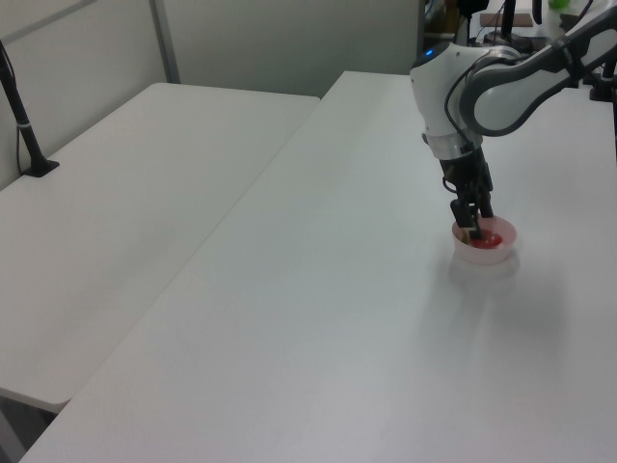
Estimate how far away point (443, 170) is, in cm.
103.8
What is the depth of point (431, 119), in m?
0.973
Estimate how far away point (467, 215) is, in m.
1.026
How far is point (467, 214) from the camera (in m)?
1.024
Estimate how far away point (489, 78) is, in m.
0.840
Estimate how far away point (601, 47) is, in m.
0.789
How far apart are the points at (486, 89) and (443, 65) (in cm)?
10.8
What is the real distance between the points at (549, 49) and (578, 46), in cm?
3.6
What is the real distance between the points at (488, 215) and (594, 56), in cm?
39.2
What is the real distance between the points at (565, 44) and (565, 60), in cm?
2.0
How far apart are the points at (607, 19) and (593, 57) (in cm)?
4.9
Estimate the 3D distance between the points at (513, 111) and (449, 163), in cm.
18.9
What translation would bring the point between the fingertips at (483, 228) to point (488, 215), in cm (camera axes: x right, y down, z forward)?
1.4, -2.4, 1.6
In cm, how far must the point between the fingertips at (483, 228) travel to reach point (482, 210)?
3.7
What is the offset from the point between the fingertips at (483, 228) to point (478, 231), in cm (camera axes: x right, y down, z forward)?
-2.0, 0.7, -3.8
